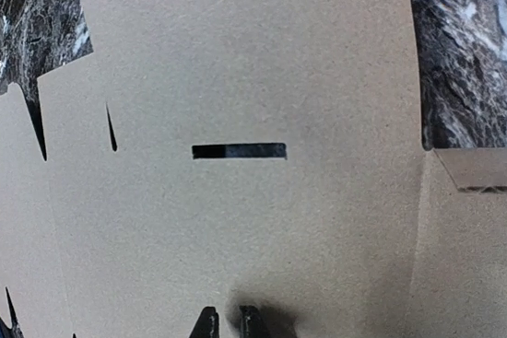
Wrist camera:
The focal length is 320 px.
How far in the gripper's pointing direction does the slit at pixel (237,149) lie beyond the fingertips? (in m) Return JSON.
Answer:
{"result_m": 0.029}
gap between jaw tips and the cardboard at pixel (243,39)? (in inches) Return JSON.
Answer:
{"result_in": 3.6}
